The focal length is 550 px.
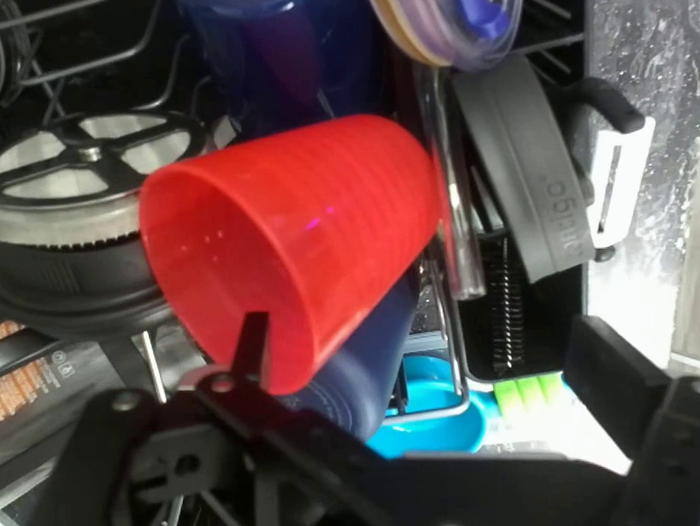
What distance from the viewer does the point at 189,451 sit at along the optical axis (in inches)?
4.38

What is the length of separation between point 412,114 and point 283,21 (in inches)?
2.64

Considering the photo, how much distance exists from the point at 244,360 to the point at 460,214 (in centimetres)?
9.7

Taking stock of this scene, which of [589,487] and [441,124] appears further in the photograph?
[441,124]

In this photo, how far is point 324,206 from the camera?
152mm

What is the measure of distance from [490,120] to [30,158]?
6.75 inches

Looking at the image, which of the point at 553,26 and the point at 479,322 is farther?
the point at 479,322

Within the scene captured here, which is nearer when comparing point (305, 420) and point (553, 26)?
point (305, 420)

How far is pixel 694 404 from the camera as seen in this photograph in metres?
0.111

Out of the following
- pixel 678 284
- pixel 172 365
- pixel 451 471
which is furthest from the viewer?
pixel 678 284

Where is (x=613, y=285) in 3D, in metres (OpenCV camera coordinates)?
(0.213, 0.019, 0.456)

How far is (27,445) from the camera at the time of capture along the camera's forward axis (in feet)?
0.878

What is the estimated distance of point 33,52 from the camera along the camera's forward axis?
0.277m

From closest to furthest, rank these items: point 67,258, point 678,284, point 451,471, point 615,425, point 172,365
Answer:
point 451,471
point 615,425
point 67,258
point 172,365
point 678,284

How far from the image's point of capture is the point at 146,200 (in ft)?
0.548

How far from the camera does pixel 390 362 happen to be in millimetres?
269

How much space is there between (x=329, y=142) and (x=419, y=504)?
0.401 ft

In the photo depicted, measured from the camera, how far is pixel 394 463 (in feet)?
0.278

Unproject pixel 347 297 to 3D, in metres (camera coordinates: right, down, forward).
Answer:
(-0.001, 0.010, 0.156)

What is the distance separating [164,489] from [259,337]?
0.042 meters

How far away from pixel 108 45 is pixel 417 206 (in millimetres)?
186

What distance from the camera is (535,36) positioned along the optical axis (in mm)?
199

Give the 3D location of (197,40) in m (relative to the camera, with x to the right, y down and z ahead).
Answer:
(-0.055, -0.080, 0.195)
